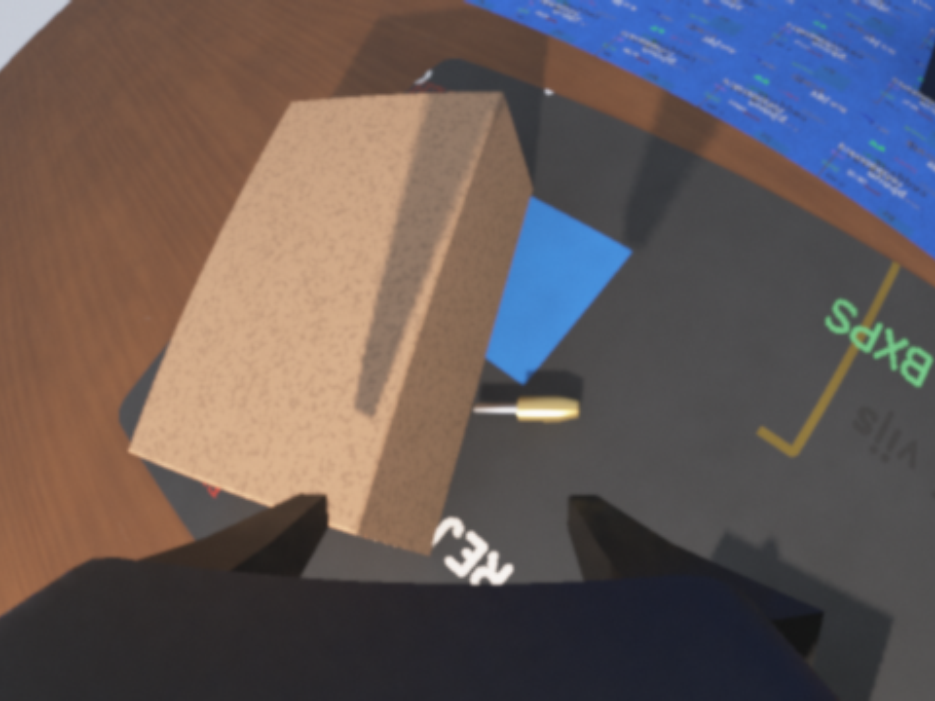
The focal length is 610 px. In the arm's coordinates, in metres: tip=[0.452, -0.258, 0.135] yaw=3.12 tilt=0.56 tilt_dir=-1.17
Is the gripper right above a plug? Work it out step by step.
Plug: at (534, 407)
Going straight down, the gripper lands at: (509, 544)
Offset right in the picture ≈ 0.013 m
Offset up in the picture ≈ 0.049 m
Picture right, in the arm's axes = (cos(yaw), sin(yaw)) = (cos(3.12), sin(3.12)) = (-1.000, 0.022)
Picture up, in the arm's axes = (-sin(yaw), cos(yaw)) = (-0.022, -1.000)
Move = offset right × picture right + offset up × picture up = 0.013 × (-1.000, 0.022) + 0.049 × (-0.022, -1.000) = (-0.014, -0.049) m
Goal = tip + move = (0.452, -0.258) + (-0.014, -0.049) = (0.438, -0.307) m
Distance to move = √((-0.014)² + (-0.049)²) = 0.051 m
Lined up (within 0.02 m)? 0.051 ≥ 0.02, so no
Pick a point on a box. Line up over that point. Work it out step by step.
Box: at (349, 312)
Going straight down, the gripper lands at: (509, 544)
Offset right in the picture ≈ -0.037 m
Offset up in the picture ≈ 0.068 m
Picture right, in the arm's axes = (cos(yaw), sin(yaw)) = (cos(3.12), sin(3.12)) = (-1.000, 0.022)
Picture up, in the arm's axes = (-sin(yaw), cos(yaw)) = (-0.022, -1.000)
Move = offset right × picture right + offset up × picture up = -0.037 × (-1.000, 0.022) + 0.068 × (-0.022, -1.000) = (0.036, -0.069) m
Goal = tip + move = (0.452, -0.258) + (0.036, -0.069) = (0.488, -0.327) m
Distance to move = √(0.036² + (-0.069)²) = 0.078 m
Lined up before moving (within 0.02 m)? 0.078 ≥ 0.02, so no
